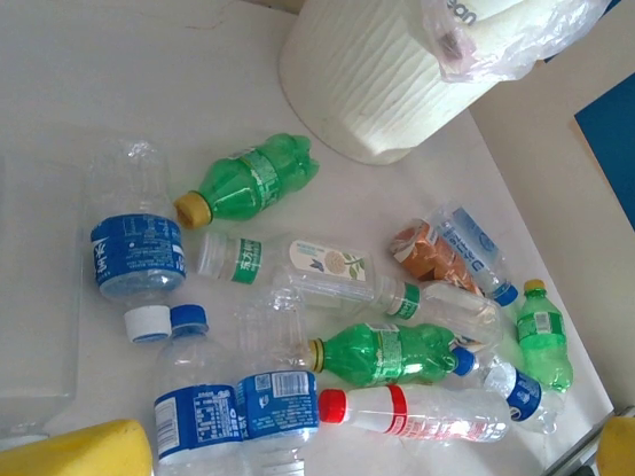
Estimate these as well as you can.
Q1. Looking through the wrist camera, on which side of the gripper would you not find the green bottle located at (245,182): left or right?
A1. right

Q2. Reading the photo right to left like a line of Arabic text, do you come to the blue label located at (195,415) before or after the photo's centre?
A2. after

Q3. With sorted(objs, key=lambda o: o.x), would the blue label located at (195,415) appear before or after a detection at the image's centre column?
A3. before

